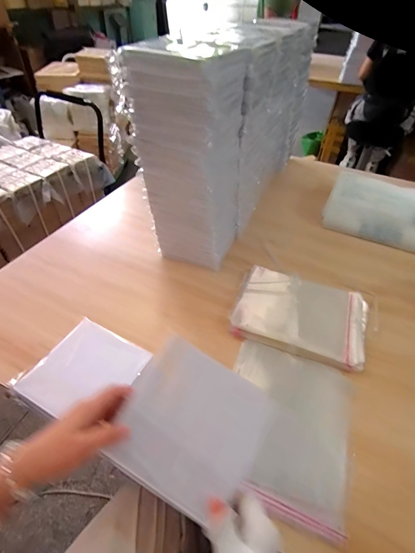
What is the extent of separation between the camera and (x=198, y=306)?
664 millimetres

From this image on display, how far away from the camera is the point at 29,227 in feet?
4.546

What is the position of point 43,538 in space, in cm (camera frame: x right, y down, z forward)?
(-53.9, 86.4, 99.1)

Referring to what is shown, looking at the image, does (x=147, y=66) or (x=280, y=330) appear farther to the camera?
(x=280, y=330)

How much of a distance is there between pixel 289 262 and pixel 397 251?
28.6cm

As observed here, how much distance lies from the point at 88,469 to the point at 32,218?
1.079 m

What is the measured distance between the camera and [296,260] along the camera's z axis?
2.604ft

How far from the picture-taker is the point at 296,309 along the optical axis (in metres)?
0.645

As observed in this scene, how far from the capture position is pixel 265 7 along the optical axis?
2111mm

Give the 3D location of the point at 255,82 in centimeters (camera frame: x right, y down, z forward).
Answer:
(9.3, -37.5, 58.0)

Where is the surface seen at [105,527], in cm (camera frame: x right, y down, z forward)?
(-15.4, 37.9, 45.4)

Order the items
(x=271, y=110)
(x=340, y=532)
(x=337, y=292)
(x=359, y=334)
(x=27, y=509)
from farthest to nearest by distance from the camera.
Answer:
(x=27, y=509), (x=271, y=110), (x=337, y=292), (x=359, y=334), (x=340, y=532)

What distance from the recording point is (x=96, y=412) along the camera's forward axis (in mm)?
332

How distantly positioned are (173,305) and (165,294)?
0.110ft

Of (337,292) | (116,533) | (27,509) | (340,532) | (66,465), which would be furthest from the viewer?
(27,509)

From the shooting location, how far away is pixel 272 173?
3.429 feet

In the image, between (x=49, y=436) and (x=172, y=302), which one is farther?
(x=172, y=302)

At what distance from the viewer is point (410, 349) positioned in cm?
58.9

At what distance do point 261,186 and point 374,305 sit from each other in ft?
1.558

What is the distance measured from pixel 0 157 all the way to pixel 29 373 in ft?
4.882

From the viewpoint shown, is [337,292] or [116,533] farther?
[337,292]

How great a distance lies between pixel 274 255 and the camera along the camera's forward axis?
31.53 inches

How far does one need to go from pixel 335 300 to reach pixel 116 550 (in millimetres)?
576
